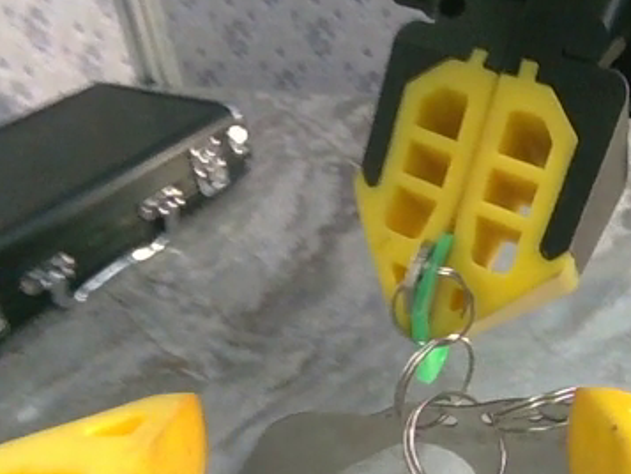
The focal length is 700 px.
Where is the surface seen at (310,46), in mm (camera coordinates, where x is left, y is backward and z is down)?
(6, -821, -229)

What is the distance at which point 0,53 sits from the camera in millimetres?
736

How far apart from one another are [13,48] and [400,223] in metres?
0.710

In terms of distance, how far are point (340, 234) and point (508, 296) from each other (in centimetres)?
36.7

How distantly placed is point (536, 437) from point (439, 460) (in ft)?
0.160

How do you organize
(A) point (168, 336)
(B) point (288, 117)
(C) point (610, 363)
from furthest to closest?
(B) point (288, 117) → (A) point (168, 336) → (C) point (610, 363)

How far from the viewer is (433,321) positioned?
155 millimetres

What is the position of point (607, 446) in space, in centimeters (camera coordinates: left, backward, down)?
(-3.4, -8.0, 2.4)

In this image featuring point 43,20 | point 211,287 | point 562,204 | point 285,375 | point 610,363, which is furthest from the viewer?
point 43,20

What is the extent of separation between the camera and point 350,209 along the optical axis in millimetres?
535

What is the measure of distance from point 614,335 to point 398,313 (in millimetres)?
270

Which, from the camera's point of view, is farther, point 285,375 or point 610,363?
point 285,375

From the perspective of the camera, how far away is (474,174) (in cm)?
14.4

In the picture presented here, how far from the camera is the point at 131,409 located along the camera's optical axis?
9.0cm

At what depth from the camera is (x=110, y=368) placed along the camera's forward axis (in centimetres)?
43.4

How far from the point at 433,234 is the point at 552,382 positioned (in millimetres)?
246

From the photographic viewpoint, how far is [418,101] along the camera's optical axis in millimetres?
148

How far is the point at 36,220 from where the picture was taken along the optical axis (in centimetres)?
46.4

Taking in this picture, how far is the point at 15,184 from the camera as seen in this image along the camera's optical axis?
1.673 feet

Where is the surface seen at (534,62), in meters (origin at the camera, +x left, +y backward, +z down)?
(-0.044, -0.134, -0.035)

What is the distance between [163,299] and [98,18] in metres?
0.503

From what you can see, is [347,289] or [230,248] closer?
[347,289]

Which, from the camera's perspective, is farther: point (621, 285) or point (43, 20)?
point (43, 20)
